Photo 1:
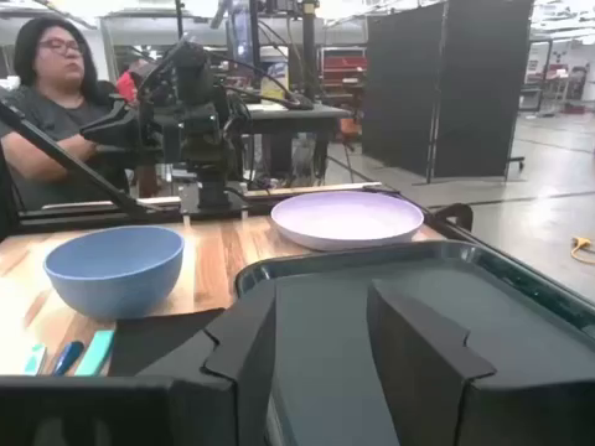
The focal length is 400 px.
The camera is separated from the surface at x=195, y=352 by six centimetres.
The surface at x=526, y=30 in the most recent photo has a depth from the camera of three hundred eighty-six centimetres.
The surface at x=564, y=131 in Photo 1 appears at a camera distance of five hundred fifty-three centimetres.
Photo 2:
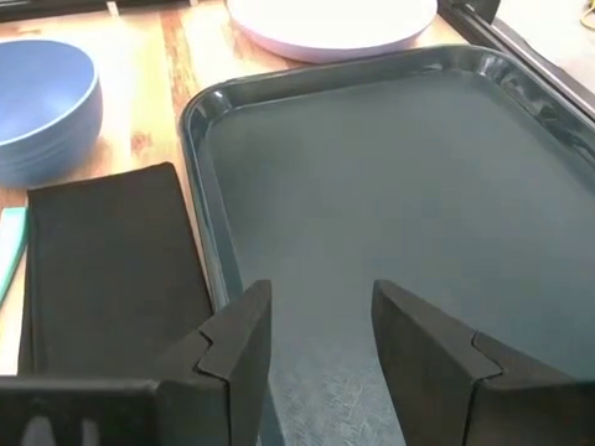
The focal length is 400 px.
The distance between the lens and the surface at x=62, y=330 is twenty-six centimetres.
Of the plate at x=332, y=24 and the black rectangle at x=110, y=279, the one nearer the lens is the black rectangle.
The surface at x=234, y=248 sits thirty-one centimetres from the camera.
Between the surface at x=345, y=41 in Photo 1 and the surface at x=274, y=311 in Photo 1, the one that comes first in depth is the surface at x=274, y=311 in Photo 1.
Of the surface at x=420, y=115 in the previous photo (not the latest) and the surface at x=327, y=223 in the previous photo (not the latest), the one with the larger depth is the surface at x=420, y=115 in the previous photo (not the latest).
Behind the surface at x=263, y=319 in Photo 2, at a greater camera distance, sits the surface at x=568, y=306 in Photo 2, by twenty centimetres.
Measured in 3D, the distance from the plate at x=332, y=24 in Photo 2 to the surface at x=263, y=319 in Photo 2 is fifty-two centimetres.
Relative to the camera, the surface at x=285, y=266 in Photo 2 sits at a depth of thirty centimetres.
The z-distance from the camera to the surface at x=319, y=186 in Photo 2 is thirty-five centimetres.
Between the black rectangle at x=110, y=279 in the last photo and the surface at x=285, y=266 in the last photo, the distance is thirteen centimetres.
